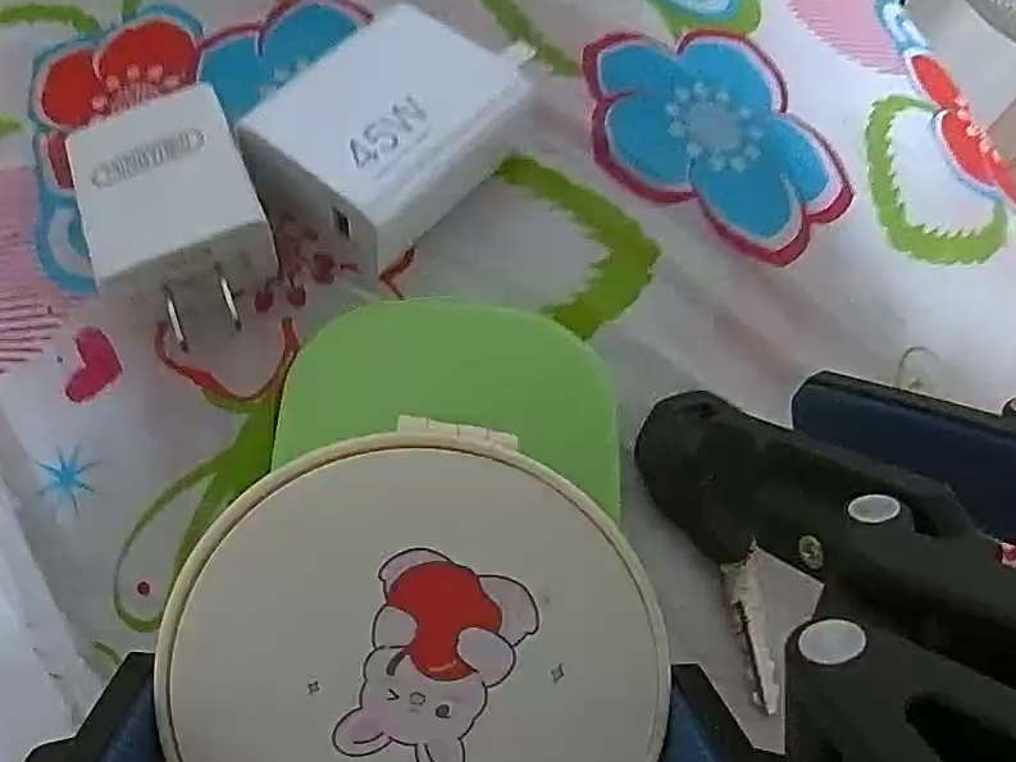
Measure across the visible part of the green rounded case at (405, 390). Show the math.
Actual span ≈ 7.2 cm
Endpoints: (289, 371), (618, 425)
Span in the image = √((618 − 289)² + (425 − 371)²) = 333 px
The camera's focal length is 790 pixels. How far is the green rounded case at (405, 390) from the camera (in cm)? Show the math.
Distance from the camera = focal length × actual span / span in the image = 790 × 7.2 / 333 = 17.1 cm
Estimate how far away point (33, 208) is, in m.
0.184
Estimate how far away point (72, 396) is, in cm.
17.1
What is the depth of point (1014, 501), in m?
0.095
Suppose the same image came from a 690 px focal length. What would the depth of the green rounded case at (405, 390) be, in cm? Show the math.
Distance from the camera = focal length × actual span / span in the image = 690 × 7.2 / 333 = 14.9 cm
